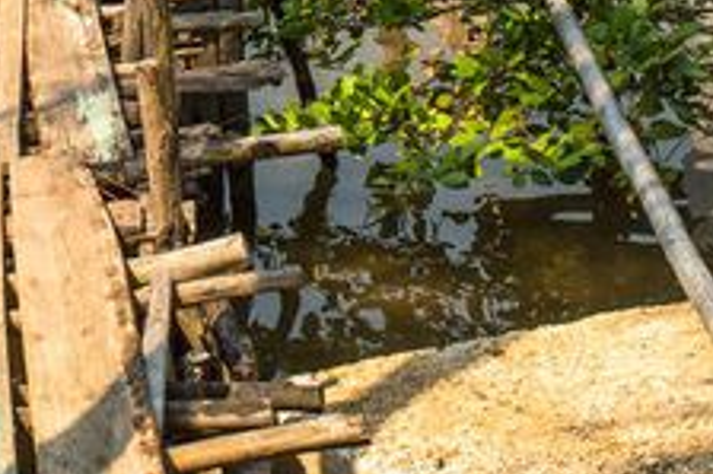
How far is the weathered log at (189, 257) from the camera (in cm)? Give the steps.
Opposite edges: (131, 278), (248, 247)
Actual size ≈ 36.0 cm
Apparent size = sqrt((248 - 131)^2 + (278 - 247)^2) = 121 px
Focal length ≈ 2750 px
Depth = focal length * actual size / apparent size = 2750 * 36.0 / 121 = 818.2 cm
